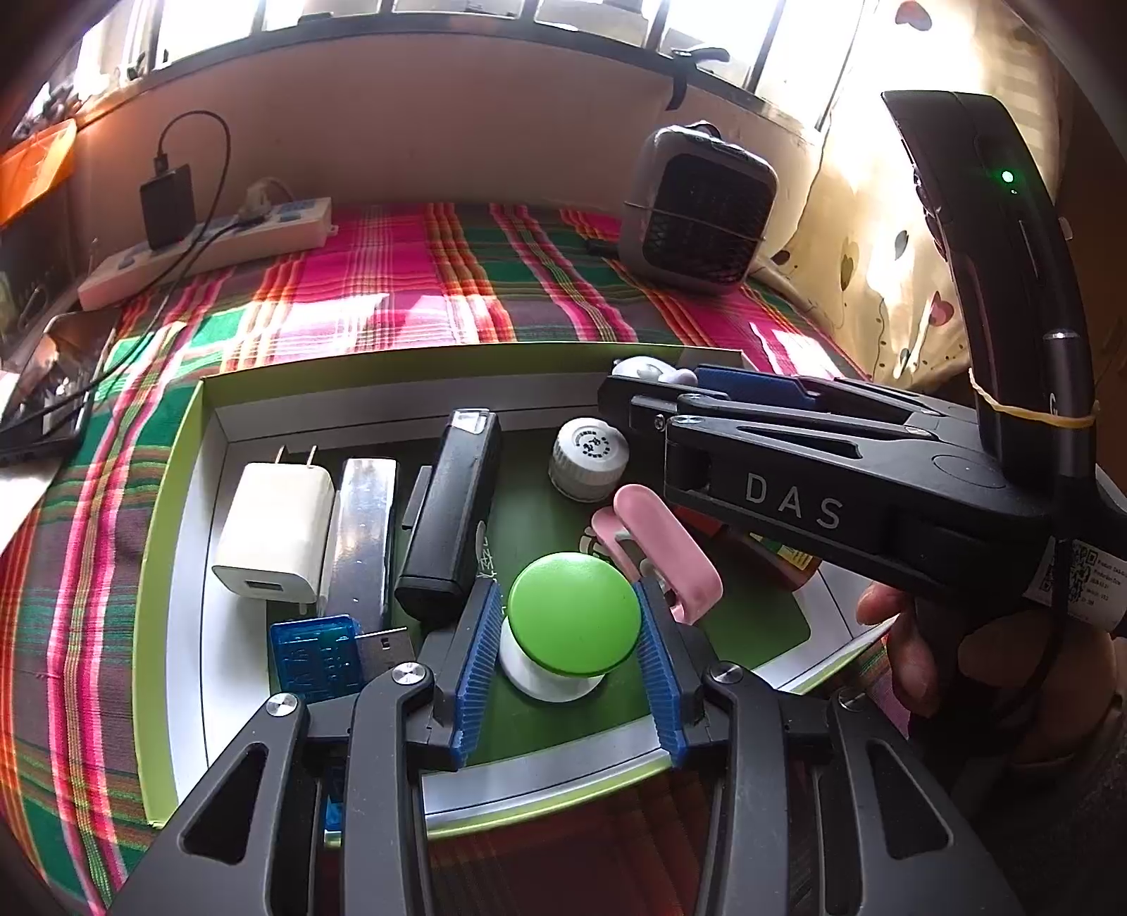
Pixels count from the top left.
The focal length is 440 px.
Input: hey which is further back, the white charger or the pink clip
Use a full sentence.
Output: Looking at the white charger and the pink clip, the one further back is the pink clip.
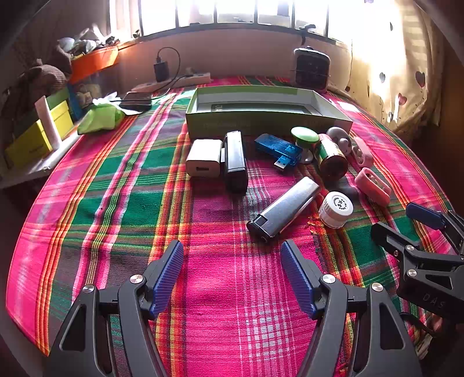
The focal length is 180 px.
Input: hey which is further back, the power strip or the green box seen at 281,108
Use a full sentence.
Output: Looking at the power strip and the green box seen at 281,108, the one further back is the power strip.
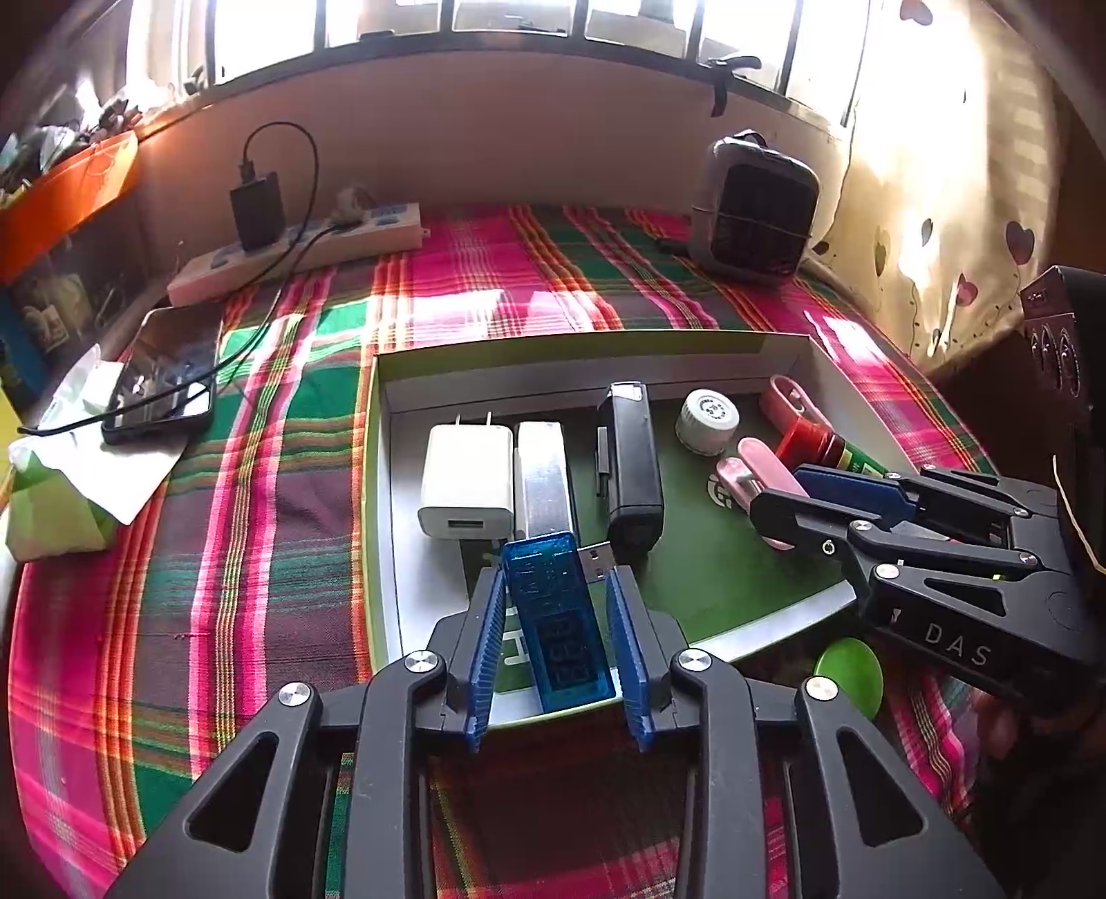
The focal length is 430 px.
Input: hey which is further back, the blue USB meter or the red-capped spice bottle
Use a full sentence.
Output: Looking at the blue USB meter and the red-capped spice bottle, the one further back is the red-capped spice bottle.
